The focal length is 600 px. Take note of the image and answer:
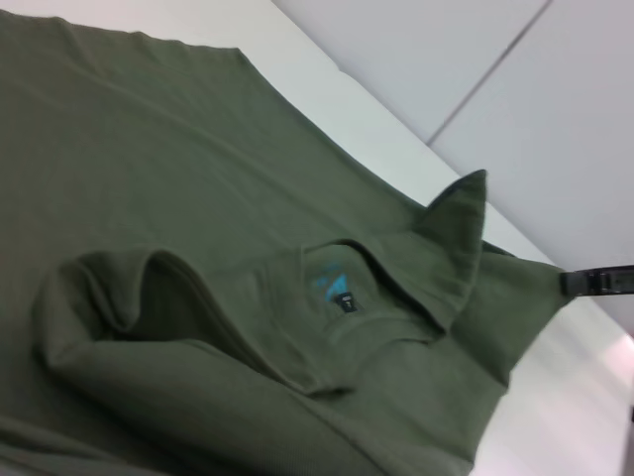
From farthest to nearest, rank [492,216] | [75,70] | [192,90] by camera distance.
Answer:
[492,216]
[192,90]
[75,70]

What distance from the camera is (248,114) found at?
1.873 feet

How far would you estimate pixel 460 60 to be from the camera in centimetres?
87.8

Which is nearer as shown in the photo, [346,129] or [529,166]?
[346,129]

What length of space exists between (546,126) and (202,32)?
47.7cm

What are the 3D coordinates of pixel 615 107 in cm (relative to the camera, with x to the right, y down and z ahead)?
(39.5, -17.4, 78.9)

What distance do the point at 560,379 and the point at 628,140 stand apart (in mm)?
402

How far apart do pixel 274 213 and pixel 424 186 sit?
324 mm

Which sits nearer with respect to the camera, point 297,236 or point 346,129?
point 297,236

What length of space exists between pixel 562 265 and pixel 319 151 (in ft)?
1.435

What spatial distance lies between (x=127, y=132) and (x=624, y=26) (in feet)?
2.165

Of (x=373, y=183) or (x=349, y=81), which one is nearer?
(x=373, y=183)

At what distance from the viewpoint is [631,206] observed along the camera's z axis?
0.797 m

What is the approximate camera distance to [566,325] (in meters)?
0.660

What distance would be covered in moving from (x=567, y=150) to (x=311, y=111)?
37.2 centimetres

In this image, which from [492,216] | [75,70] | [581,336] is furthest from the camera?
[492,216]

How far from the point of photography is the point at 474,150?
0.886m

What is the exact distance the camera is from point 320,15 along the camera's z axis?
97.9cm

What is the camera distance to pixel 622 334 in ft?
2.545

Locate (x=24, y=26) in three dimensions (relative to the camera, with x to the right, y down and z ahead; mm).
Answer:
(-206, -155, 439)

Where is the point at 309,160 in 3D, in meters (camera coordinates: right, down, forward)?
(-0.001, -0.078, 0.574)

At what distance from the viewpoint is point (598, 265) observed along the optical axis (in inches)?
32.46

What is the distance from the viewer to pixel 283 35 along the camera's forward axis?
0.891 metres
